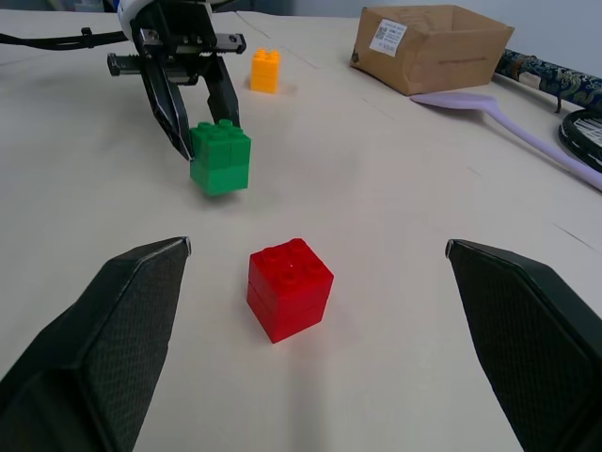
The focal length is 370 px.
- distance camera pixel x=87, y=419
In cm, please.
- Estimated at 5.6 cm.
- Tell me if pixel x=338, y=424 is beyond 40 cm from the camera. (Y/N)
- N
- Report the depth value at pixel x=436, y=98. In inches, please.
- 18.7 in or so.
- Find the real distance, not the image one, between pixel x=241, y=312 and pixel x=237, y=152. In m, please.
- ~0.104 m
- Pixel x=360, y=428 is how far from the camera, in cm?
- It's 16.4 cm away.
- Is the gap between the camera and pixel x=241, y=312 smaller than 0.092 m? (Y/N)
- N
